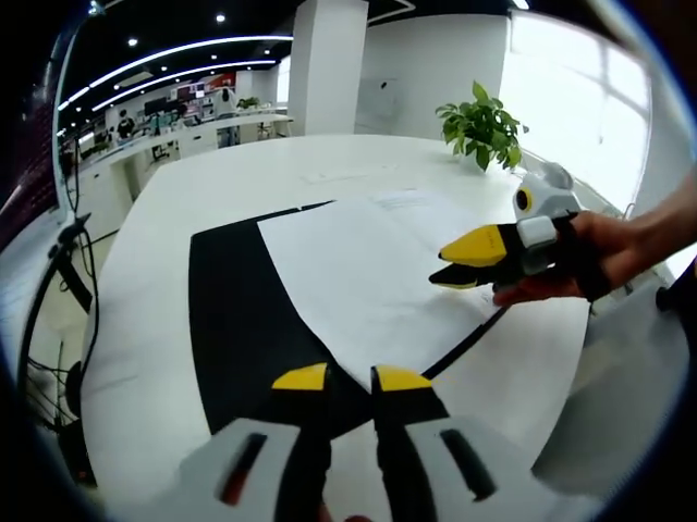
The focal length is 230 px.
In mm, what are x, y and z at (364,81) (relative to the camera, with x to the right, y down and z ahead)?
(200, -2842, 2797)

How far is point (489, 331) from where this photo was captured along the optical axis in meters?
0.21

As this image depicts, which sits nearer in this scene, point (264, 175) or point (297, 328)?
point (297, 328)

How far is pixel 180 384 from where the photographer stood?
0.447ft

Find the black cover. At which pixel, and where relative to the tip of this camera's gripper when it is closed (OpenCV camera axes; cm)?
(234, 315), offset (-12.0, -0.4, 8.8)

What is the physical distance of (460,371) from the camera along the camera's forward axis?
0.18m

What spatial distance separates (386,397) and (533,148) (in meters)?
2.69

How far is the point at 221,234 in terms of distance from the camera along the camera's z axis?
305 millimetres

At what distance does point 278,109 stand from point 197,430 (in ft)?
18.77

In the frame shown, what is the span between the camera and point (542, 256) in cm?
14.3

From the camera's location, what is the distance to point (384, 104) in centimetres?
275.9

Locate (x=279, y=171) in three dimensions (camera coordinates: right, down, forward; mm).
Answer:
(-181, -226, 527)

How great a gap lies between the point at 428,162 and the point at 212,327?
0.82 metres

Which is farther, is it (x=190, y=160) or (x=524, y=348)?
(x=190, y=160)

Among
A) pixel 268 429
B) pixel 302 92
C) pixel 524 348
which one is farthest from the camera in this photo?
pixel 302 92

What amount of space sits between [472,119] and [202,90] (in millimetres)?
5090

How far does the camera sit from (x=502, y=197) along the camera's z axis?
1.948 ft

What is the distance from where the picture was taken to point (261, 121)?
6.287ft
